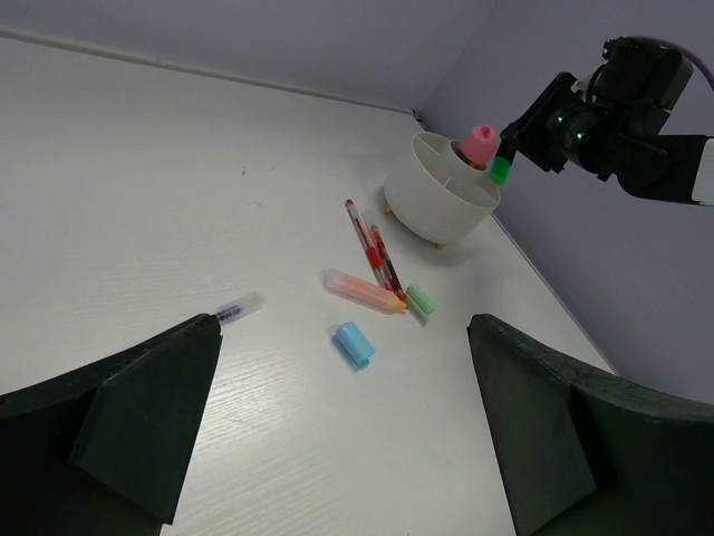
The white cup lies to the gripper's right.
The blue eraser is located 10.9 inches from the end effector's fingertips.
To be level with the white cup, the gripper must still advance 13.3 inches.
